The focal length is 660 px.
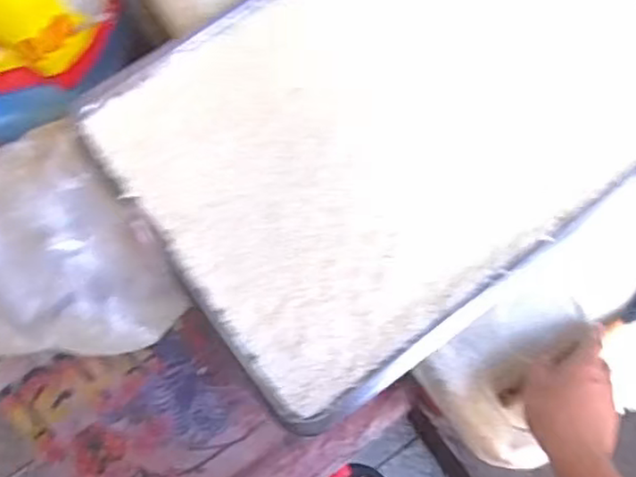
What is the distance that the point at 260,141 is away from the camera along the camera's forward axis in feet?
2.148

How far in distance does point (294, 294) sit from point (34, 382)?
42.8 cm

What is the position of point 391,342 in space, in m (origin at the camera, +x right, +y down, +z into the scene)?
(0.070, 0.100, 0.618)

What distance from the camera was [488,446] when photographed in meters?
0.627

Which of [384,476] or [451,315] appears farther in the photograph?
[384,476]

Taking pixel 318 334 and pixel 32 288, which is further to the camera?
pixel 32 288

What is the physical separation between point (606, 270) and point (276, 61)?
1.377ft

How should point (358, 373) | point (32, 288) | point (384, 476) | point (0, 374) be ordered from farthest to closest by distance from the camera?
point (384, 476), point (0, 374), point (32, 288), point (358, 373)

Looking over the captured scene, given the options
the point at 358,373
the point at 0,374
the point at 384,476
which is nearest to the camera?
the point at 358,373

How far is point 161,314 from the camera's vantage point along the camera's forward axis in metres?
0.801

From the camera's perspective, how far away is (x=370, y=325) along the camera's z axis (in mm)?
624

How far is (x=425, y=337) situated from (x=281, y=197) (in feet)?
0.637

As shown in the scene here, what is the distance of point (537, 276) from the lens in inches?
28.22

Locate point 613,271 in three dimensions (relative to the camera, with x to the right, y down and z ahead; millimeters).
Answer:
(329, 38, 716)

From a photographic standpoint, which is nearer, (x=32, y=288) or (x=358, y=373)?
(x=358, y=373)

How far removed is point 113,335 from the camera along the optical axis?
803 mm

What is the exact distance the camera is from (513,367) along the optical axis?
0.645 metres

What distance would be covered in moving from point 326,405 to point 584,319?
0.280 m

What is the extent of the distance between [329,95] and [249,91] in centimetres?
7.8

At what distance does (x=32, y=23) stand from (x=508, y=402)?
67.5 cm

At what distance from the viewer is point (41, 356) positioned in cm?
84.1

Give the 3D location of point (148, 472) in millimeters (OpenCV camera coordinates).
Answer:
(-211, 295, 825)

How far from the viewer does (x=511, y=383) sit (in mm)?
638
